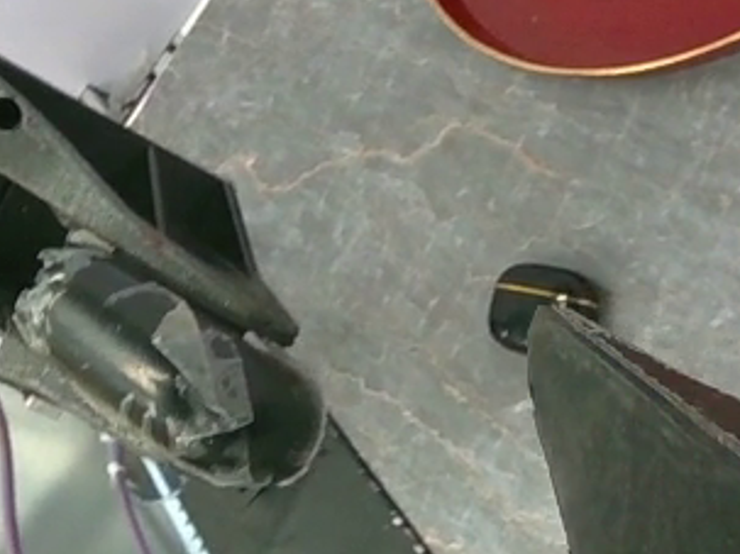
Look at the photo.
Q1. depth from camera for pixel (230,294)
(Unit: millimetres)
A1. 189mm

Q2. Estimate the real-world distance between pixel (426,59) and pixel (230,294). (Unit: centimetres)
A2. 41cm

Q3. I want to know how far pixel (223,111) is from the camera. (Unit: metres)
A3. 0.68m

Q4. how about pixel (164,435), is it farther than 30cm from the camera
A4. no

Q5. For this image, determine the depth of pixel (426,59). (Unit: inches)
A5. 23in

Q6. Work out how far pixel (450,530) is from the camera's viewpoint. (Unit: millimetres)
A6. 490mm

